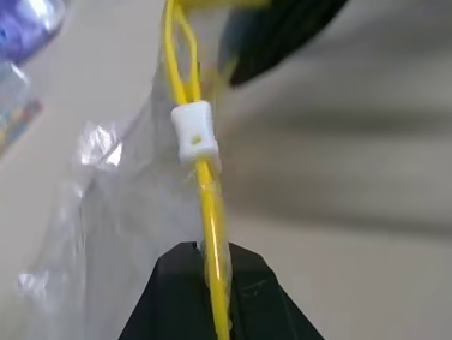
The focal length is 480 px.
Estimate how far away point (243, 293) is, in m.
0.07
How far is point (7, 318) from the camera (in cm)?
25.7
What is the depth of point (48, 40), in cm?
57.7
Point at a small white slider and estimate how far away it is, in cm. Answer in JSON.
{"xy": [193, 130], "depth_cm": 8.4}
